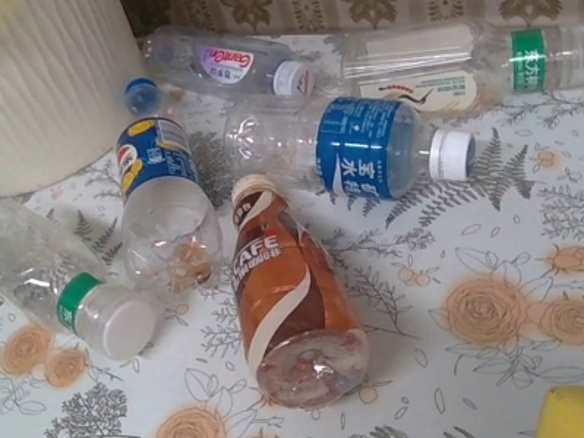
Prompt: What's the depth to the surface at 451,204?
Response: 0.371 m.

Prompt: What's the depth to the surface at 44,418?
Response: 0.334 m.

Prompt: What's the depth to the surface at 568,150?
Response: 0.377 m.

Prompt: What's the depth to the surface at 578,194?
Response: 0.352 m.

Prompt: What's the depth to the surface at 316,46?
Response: 0.546 m.

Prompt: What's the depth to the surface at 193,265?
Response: 0.345 m.

